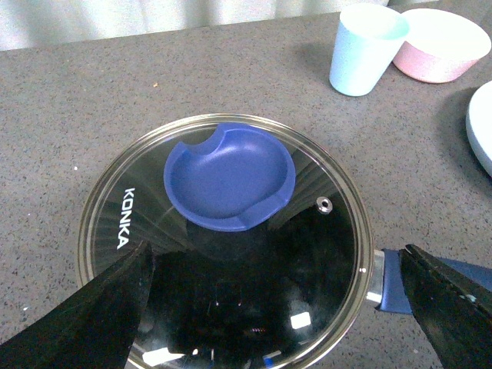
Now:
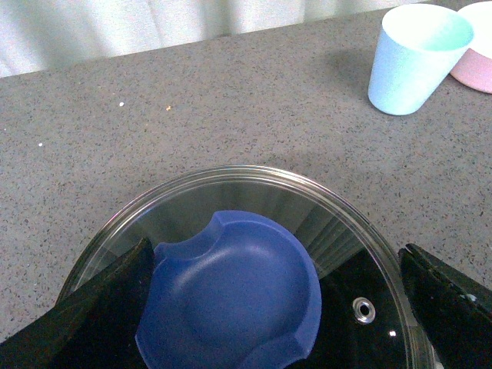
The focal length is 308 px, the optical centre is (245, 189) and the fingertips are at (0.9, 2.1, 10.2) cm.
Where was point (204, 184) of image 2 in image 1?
[200, 129]
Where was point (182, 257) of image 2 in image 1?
[196, 153]
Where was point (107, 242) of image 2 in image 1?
[123, 165]
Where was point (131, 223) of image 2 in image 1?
[143, 153]
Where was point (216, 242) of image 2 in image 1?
[220, 143]
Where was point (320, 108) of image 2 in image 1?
[289, 89]
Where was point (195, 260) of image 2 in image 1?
[206, 154]
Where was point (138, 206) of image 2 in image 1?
[148, 141]
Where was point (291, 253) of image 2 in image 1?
[274, 148]
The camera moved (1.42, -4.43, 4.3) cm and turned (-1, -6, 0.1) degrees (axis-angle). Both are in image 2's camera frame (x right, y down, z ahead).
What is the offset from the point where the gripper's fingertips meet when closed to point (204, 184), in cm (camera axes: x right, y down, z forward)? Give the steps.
Same point in image 1: (200, 129)
Lens distortion: small
With the camera's turn undone = (200, 129) rotated by (1, 6, -0.1) degrees = (232, 124)
Shift in y = 124 - 184 = -60 px
Pixels from centre = 124 - 189 = -65 px
Depth = (focal length × move down - pixels from centre × move ahead) / shift = (308 × (-4.43) - (-65) × 4.3) / (-60) = (-1364.44 - (-279.5)) / (-60) = -1084.94 / (-60) = 18.1 cm
Right of the camera = (x - centre x) × depth / focal length = (204 - 245) × 18.1 / 308 = -2.4 cm
Down from the camera = (y - centre y) × depth / focal length = (184 - 189) × 18.1 / 308 = -0.3 cm
Offset = (right, down, depth) - fingertips = (-2.4, -0.3, 18.1) - (0.9, 2.1, 10.2) = (-3.3, -2.4, 7.9) cm
Between the fingers? no
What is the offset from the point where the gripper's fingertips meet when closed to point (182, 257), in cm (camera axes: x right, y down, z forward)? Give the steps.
Same point in image 1: (196, 153)
Lens distortion: small
With the camera's turn undone = (196, 153) rotated by (1, 6, -0.1) degrees = (229, 148)
Shift in y = 148 - 257 = -109 px
Pixels from centre = 148 - 189 = -41 px
Depth = (focal length × move down - pixels from centre × move ahead) / shift = (308 × (-4.43) - (-41) × 4.3) / (-109) = (-1364.44 - (-176.3)) / (-109) = -1188.14 / (-109) = 10.9 cm
Right of the camera = (x - centre x) × depth / focal length = (182 - 245) × 10.9 / 308 = -2.2 cm
Down from the camera = (y - centre y) × depth / focal length = (257 - 189) × 10.9 / 308 = 2.4 cm
Offset = (right, down, depth) - fingertips = (-2.2, 2.4, 10.9) - (0.9, 2.1, 10.2) = (-3.1, 0.3, 0.7) cm
Between the fingers? maybe
